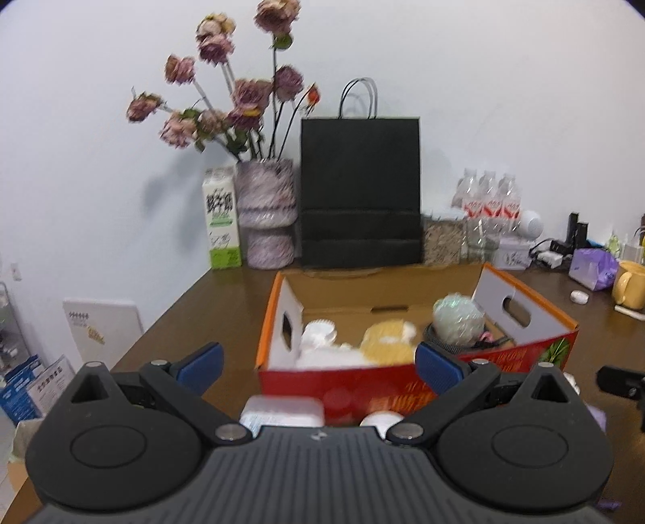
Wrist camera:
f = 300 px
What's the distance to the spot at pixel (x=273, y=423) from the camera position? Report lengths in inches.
Roughly 8 in from the viewpoint.
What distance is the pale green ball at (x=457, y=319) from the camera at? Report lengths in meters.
It's roughly 0.34 m from the lens.
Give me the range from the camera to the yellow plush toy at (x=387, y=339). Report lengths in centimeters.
Its depth is about 29 cm.
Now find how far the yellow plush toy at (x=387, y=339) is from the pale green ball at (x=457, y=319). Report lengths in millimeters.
~113 mm
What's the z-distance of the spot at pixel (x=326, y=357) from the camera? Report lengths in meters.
Its depth is about 0.27 m.
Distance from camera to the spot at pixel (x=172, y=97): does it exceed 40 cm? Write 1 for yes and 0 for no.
1
